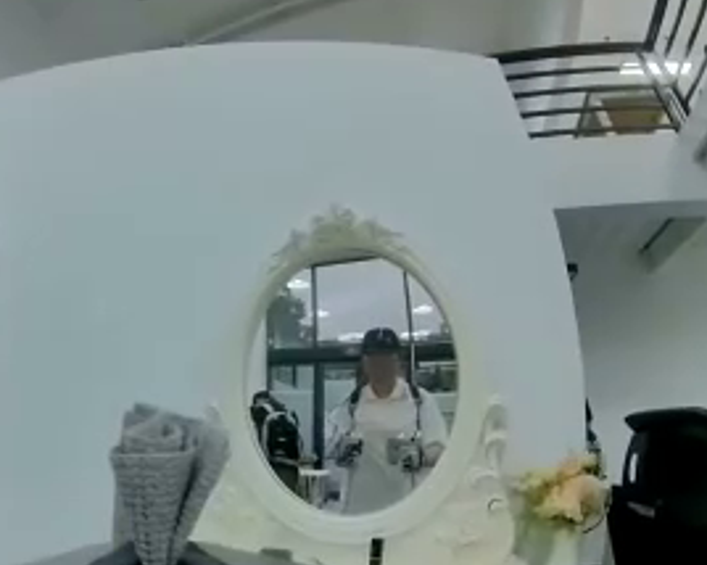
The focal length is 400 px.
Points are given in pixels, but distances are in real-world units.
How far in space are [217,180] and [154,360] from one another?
0.544 m

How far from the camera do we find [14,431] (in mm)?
923

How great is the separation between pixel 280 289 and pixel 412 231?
1.065 ft

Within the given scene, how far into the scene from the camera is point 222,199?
1070mm

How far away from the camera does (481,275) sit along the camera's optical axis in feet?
2.907

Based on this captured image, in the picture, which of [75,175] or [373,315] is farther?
[75,175]

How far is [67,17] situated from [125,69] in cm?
401.7

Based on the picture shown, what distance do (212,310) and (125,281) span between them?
0.331 metres

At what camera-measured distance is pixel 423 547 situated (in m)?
0.693

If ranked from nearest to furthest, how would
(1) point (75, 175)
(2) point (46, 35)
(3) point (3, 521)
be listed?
1. (3) point (3, 521)
2. (1) point (75, 175)
3. (2) point (46, 35)

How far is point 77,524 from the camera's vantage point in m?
0.791

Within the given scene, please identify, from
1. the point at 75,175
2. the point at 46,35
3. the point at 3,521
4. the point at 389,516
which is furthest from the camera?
the point at 46,35

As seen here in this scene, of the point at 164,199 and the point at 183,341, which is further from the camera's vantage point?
the point at 164,199

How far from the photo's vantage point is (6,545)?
2.558ft

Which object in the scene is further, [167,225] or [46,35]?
[46,35]

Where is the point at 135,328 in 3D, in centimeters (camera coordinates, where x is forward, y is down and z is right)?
(97.4, 11.8, -58.3)

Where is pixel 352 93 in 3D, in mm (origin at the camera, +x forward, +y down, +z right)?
(1133, -520, 22)

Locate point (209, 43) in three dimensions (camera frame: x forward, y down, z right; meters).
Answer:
(4.735, -3.184, -1.590)

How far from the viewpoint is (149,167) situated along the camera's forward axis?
1.182 metres

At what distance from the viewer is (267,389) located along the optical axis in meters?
0.884

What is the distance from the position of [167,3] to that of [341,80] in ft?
14.692

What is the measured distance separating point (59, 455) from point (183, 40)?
5.413m

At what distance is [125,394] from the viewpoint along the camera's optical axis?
90.8 cm
